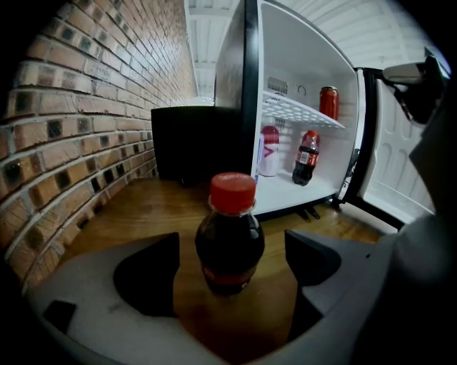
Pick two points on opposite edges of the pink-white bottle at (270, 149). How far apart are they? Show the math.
True size ≈ 15.8 cm
Edges: (269, 176), (271, 125)
Size in pixels = √((271 - 269)² + (176 - 125)²) = 51 px
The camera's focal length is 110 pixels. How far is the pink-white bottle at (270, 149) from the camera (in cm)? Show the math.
Distance from the camera = focal length · true size / size in pixels = 110 · 15.8 / 51 = 34.1 cm
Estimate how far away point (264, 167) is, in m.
0.33
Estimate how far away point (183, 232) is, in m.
0.21
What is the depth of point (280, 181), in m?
0.32
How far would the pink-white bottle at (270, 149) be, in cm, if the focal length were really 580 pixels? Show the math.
Distance from the camera = focal length · true size / size in pixels = 580 · 15.8 / 51 = 179.7 cm
